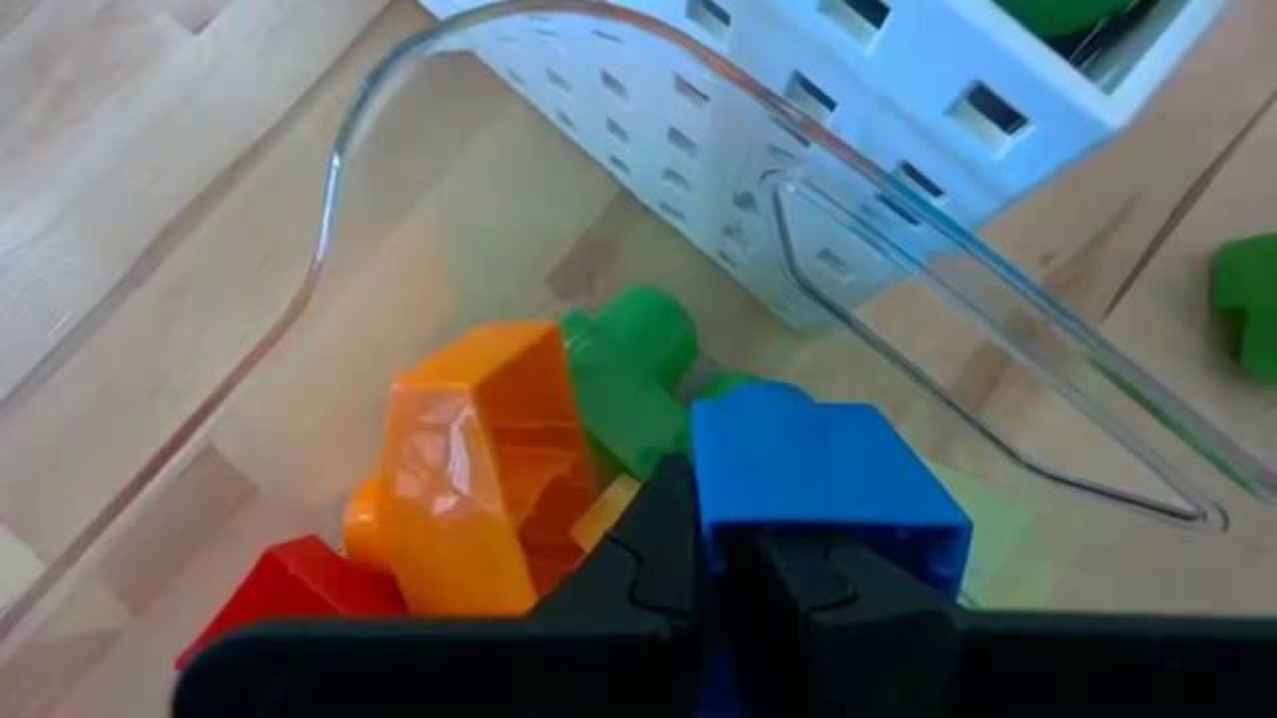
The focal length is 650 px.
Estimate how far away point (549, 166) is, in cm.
19.2
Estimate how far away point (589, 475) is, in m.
0.140
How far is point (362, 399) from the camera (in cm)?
18.3
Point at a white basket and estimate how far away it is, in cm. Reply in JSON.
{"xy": [880, 62], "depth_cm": 7.8}
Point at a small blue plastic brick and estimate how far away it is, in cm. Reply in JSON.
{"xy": [809, 461], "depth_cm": 8.9}
